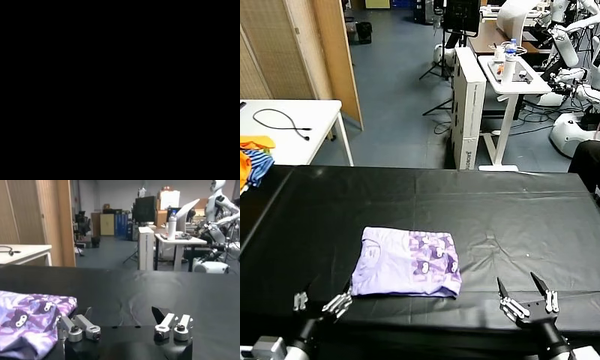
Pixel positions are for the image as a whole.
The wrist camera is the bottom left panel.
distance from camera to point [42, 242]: 2.10 meters
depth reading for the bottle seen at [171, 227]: 1.40 meters
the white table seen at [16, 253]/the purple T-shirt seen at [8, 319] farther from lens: the white table
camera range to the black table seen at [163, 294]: 0.50 meters
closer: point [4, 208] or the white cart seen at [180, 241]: the white cart seen at [180, 241]
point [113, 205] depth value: 6.83 meters
